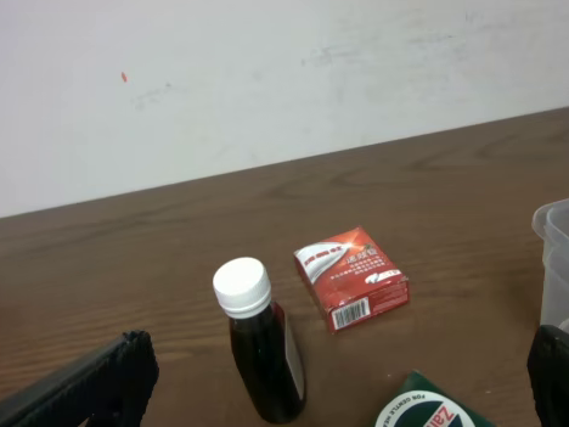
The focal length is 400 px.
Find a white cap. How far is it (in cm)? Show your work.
Pixel: (241, 281)
Edge pixels: (233, 259), (251, 315)
Span in pixels = √((251 − 233)² + (315 − 259)²) = 59 px
True span ≈ 3.4 cm
Distance from the camera = focal length × true span ÷ span in pixels = 400 × 3.4 ÷ 59 = 23.1 cm
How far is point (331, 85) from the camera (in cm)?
56.7
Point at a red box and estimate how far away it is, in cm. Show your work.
Pixel: (355, 280)
Edge pixels: (313, 293), (389, 260)
Span in pixels = √((389 − 313)² + (293 − 260)²) = 83 px
True span ≈ 6.8 cm
Distance from the camera = focal length × true span ÷ span in pixels = 400 × 6.8 ÷ 83 = 32.8 cm
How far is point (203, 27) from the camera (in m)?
0.511
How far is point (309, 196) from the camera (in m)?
0.512
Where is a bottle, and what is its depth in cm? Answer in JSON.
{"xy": [269, 361], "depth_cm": 23.3}
